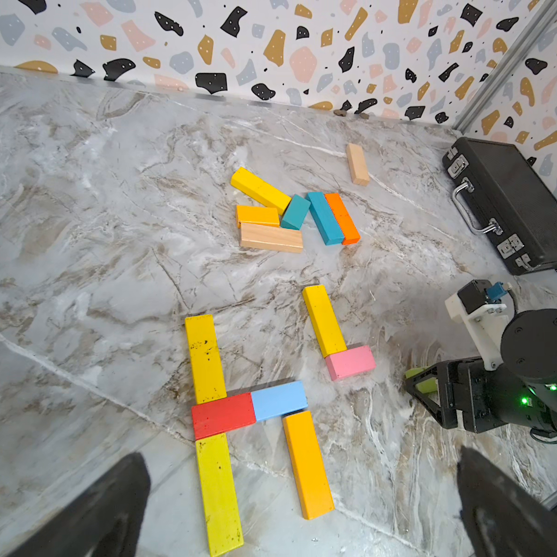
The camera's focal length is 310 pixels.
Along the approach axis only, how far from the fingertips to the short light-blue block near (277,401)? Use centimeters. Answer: 18.7 cm
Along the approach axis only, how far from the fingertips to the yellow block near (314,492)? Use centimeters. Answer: 12.8 cm
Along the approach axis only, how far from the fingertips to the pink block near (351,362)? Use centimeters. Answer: 24.5 cm
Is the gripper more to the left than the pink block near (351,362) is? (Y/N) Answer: Y
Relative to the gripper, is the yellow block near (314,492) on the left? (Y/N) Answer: N
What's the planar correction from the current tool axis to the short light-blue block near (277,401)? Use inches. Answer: 1.0 in to the left, then 6.4 in down
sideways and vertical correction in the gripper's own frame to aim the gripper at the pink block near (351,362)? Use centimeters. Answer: 6.3 cm to the right, then 16.2 cm down
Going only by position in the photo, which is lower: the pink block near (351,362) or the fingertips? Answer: the fingertips
